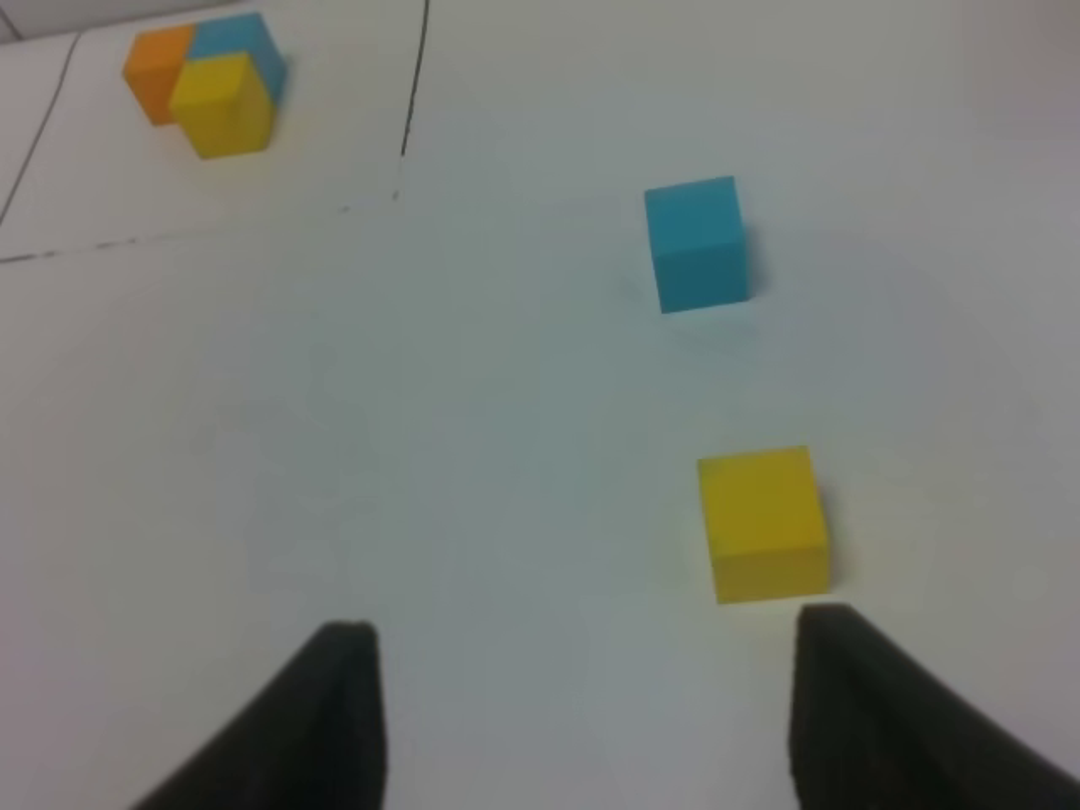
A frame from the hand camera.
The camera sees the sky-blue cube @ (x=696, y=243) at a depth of forty-three centimetres.
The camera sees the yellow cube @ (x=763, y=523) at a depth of thirty-five centimetres.
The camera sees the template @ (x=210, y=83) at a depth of fifty-five centimetres.
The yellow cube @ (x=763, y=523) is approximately four centimetres in width.
